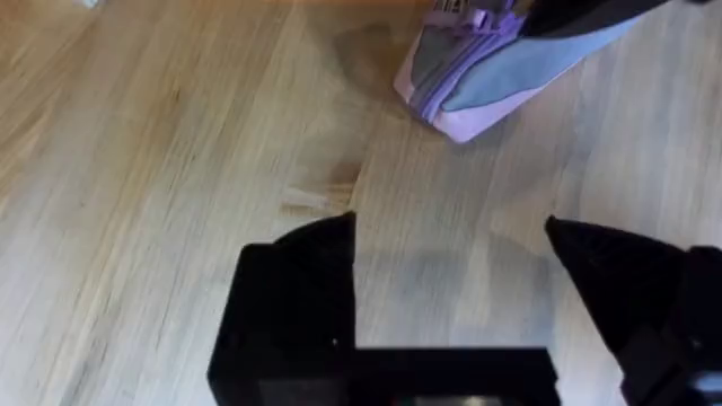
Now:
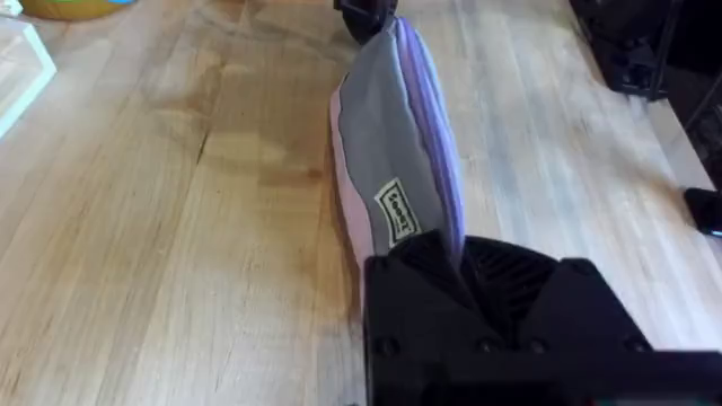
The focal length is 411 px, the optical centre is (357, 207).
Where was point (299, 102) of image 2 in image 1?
out of view
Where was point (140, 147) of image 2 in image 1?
out of view
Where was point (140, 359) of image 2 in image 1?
[250, 110]
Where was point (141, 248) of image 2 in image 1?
[258, 29]
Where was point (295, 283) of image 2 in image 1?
[372, 82]
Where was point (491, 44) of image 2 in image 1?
out of view
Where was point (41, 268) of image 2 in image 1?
[188, 30]
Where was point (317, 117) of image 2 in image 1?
out of view
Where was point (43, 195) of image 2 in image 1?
out of view
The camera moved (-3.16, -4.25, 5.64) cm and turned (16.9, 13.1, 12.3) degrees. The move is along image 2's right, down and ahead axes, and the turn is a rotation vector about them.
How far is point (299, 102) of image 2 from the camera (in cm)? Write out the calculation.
Same point in image 1: out of view, so can't triangulate
Depth by eye ~ 33.3 cm
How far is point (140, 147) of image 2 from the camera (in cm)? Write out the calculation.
Same point in image 1: out of view, so can't triangulate
Depth by eye ~ 29.0 cm
